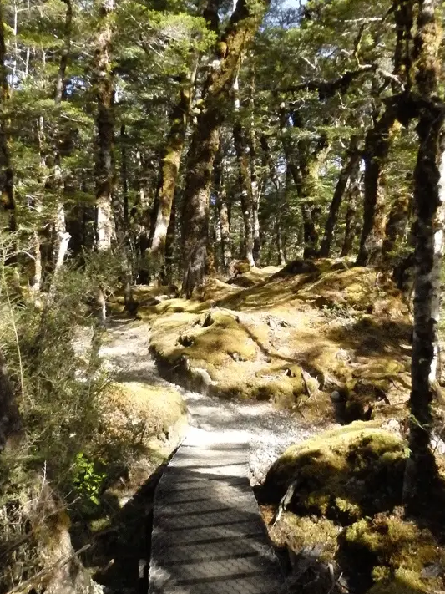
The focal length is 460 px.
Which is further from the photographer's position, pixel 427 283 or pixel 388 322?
pixel 388 322

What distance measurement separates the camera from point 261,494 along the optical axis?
737 cm

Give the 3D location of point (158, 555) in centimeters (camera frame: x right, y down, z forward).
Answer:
(-72, 293, 548)

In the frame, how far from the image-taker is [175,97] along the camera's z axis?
19.2 m

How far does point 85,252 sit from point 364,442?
5303mm

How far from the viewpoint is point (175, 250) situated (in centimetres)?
2866

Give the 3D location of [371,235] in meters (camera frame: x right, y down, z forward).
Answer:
(4.49, -1.87, 13.69)

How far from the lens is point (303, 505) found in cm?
669

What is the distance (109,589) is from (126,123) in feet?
58.7

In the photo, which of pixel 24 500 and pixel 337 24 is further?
pixel 337 24

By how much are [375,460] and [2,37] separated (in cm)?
1050

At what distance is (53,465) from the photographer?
5710 millimetres

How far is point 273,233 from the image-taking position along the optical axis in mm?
34271

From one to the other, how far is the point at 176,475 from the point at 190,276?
8.90m

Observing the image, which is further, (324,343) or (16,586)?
(324,343)

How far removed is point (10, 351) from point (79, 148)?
18.9 meters

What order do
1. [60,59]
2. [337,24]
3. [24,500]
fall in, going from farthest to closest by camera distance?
[60,59], [337,24], [24,500]

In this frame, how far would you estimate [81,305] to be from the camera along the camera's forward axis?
6680mm

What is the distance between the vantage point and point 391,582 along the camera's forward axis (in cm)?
519

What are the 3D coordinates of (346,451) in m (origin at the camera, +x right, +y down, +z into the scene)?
(1.87, 2.31, 7.03)

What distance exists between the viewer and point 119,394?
8.48 metres

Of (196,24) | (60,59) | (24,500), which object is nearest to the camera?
(24,500)

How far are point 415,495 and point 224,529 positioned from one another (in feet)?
7.92
